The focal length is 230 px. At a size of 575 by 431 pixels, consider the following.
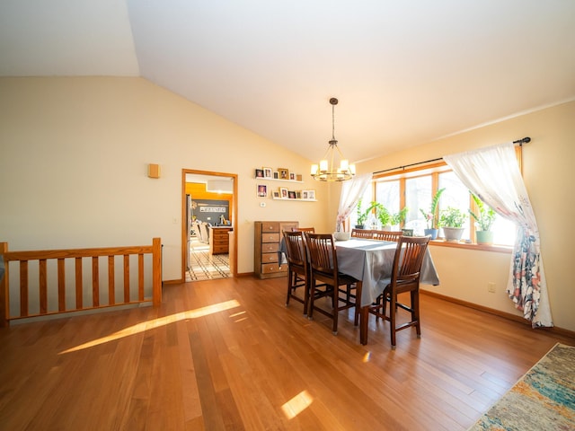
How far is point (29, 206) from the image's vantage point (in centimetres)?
321

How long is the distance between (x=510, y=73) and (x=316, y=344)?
3.07m

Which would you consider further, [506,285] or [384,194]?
[384,194]

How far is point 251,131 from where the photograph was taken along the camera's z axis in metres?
4.65

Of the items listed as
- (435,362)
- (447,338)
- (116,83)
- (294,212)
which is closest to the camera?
(435,362)

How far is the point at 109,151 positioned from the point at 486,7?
4593 mm

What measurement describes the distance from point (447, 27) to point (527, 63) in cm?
85

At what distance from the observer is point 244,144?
459 cm

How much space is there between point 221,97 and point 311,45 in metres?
1.87

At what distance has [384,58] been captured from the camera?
234cm

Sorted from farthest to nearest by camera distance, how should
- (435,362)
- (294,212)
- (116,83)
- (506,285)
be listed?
1. (294,212)
2. (116,83)
3. (506,285)
4. (435,362)

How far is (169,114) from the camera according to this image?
3961mm

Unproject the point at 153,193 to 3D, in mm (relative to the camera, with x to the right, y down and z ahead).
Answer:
(-2206, -361, 3855)

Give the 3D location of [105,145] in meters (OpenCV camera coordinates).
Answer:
(-2.76, -1.06, 3.56)

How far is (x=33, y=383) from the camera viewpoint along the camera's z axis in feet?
5.14

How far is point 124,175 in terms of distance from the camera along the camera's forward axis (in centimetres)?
367

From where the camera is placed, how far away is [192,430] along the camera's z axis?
1.23m

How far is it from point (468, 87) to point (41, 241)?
222 inches

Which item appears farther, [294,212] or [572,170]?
[294,212]

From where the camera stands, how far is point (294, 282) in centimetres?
360

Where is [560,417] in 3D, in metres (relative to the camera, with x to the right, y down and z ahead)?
(1.56, 1.16, 1.35)

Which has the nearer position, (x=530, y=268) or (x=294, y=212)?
(x=530, y=268)

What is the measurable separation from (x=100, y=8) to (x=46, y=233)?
293 centimetres
